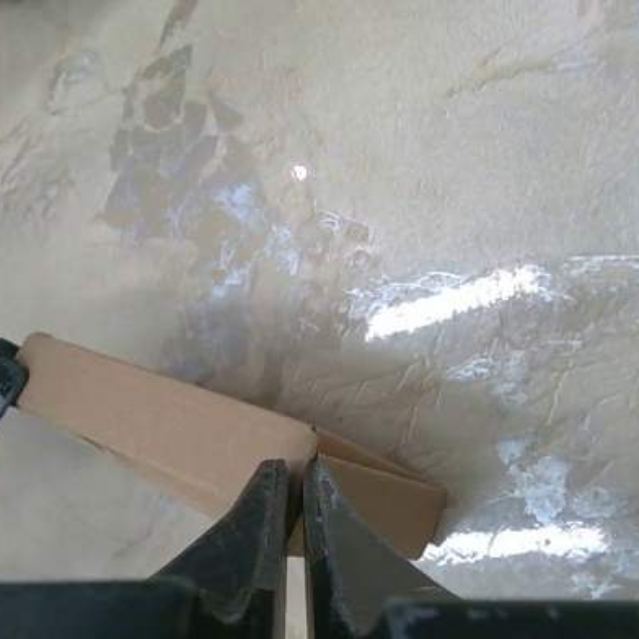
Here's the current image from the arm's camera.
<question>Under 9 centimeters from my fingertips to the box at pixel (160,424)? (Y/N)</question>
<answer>Y</answer>
